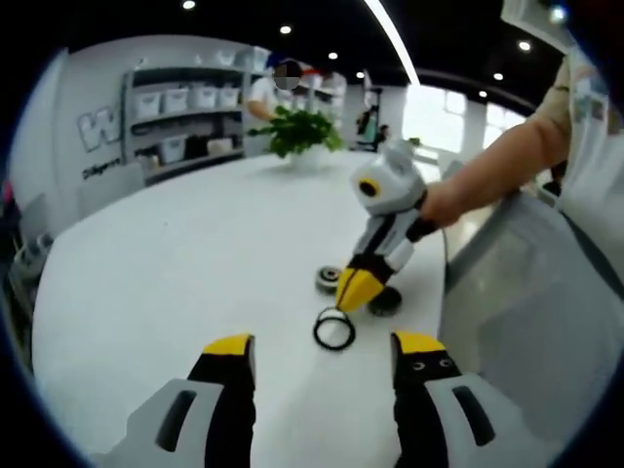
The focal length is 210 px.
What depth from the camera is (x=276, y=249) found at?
14.08 inches

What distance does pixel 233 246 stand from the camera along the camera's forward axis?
0.36 metres

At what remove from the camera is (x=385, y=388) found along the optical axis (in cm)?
15.6

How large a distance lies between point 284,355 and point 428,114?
5331 millimetres

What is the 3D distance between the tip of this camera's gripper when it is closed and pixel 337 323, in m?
0.12

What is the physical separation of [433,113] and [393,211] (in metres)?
5.18

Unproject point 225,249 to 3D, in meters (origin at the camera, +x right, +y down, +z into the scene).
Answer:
(-0.169, 0.017, 0.349)

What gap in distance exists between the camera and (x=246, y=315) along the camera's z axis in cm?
23.1

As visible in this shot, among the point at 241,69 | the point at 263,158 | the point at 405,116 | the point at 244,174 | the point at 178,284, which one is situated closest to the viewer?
the point at 178,284

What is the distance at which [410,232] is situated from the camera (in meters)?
0.20

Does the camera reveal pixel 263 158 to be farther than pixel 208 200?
Yes

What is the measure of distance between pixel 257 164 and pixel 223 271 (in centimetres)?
93.4

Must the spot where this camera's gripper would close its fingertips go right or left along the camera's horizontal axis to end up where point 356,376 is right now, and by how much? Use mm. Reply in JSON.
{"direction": "right", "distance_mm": 33}

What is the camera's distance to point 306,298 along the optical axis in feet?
0.86

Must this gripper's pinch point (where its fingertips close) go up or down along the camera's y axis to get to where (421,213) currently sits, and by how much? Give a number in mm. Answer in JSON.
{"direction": "up", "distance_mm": 90}

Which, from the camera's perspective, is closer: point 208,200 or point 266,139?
point 208,200

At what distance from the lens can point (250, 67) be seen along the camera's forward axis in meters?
1.72

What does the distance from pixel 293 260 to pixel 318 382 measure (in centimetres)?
20.0

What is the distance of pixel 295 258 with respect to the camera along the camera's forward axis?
1.100 feet

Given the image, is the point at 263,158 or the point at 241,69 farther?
the point at 241,69

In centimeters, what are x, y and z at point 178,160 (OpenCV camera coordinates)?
(-151.9, -86.3, 175.4)

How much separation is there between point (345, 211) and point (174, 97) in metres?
2.10

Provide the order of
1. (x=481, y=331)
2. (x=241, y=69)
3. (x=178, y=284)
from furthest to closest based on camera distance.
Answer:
(x=241, y=69), (x=178, y=284), (x=481, y=331)

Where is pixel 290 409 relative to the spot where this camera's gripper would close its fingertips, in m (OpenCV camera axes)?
(-0.029, 0.093, 0.022)

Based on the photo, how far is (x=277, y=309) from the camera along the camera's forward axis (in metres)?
0.24

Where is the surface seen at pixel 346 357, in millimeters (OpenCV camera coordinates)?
(29, 122, 190)

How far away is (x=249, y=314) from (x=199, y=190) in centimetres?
62.8
